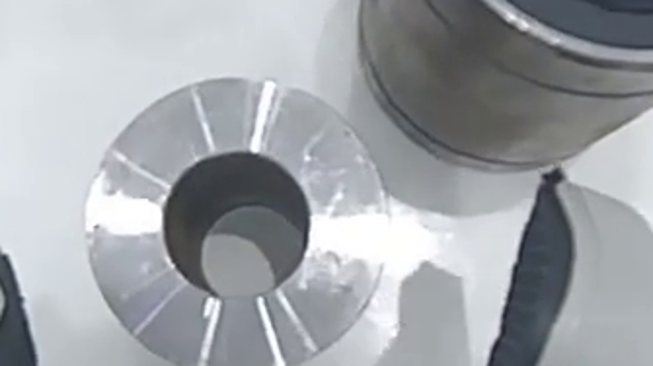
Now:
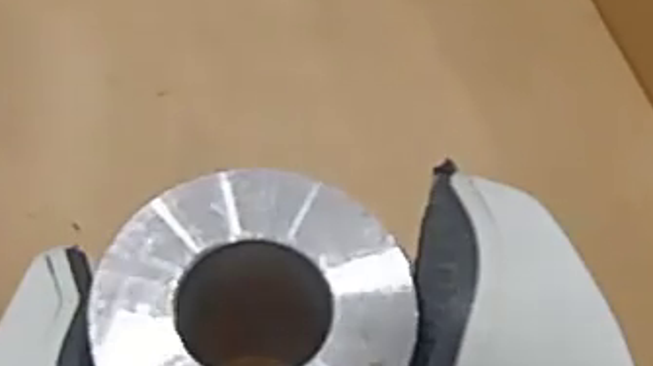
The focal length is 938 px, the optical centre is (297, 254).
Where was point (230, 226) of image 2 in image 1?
moved
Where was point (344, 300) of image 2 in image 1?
moved
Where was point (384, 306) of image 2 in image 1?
moved
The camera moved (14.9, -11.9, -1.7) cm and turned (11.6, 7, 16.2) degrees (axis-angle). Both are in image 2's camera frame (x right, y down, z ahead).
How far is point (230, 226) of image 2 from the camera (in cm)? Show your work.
Same point in image 1: it moved, so can't triangulate
Depth by eye: about 11.3 cm
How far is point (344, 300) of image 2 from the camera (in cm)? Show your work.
Same point in image 1: it moved, so can't triangulate
Depth by eye: about 11.0 cm
